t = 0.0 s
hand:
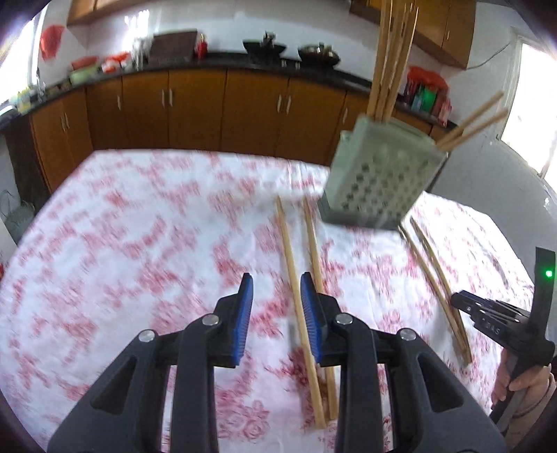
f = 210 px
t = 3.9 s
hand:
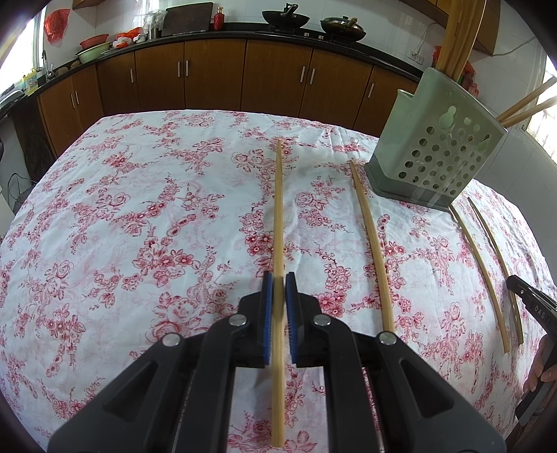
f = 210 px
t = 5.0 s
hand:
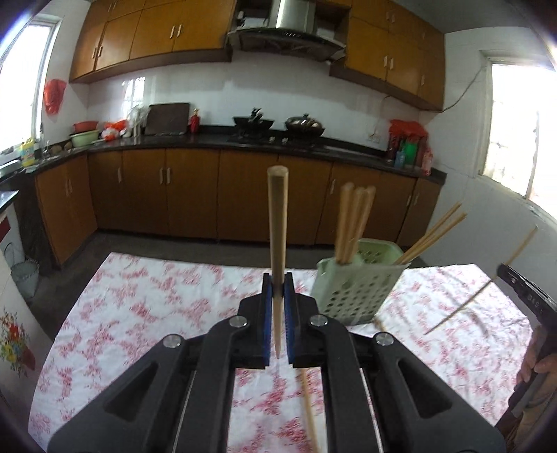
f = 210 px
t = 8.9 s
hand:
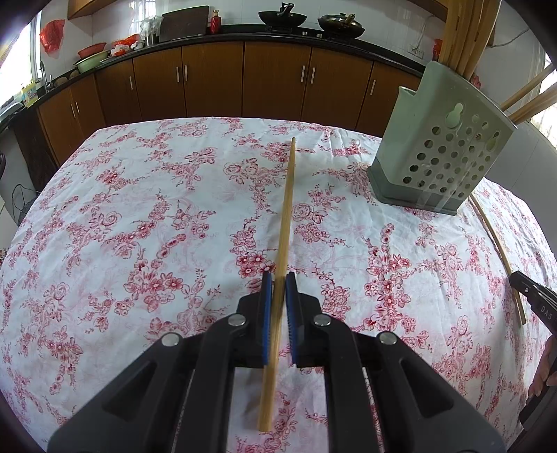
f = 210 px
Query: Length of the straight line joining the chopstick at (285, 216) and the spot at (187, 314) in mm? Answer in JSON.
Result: {"estimate_mm": 95}
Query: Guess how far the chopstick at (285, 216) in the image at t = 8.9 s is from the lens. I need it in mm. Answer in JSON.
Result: {"estimate_mm": 156}
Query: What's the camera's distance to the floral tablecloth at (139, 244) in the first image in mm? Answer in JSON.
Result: {"estimate_mm": 186}
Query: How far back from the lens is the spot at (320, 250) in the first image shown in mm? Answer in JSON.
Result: {"estimate_mm": 230}
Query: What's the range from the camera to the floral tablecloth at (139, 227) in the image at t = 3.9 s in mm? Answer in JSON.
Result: {"estimate_mm": 134}
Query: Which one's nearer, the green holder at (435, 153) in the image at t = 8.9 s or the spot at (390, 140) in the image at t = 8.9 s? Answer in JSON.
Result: {"estimate": "green holder at (435, 153) in the image at t = 8.9 s"}
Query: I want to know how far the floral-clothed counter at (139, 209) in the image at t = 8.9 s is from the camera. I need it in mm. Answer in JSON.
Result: {"estimate_mm": 151}
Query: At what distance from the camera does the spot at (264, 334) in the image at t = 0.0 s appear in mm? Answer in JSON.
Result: {"estimate_mm": 154}
